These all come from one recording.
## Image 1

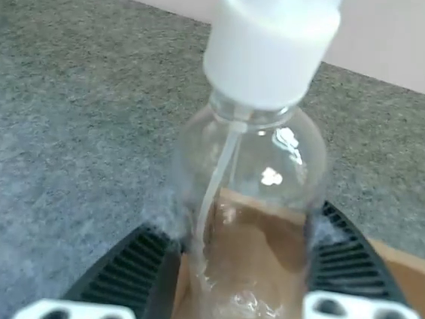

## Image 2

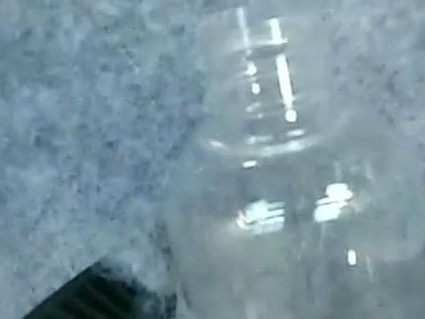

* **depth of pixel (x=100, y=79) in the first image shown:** 242 millimeters.
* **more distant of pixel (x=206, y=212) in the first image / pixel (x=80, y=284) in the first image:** Pixel (x=206, y=212) in the first image.
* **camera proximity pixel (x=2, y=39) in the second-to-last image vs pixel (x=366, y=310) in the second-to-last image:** Pixel (x=366, y=310) in the second-to-last image.
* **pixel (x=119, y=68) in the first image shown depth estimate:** 253 millimeters.
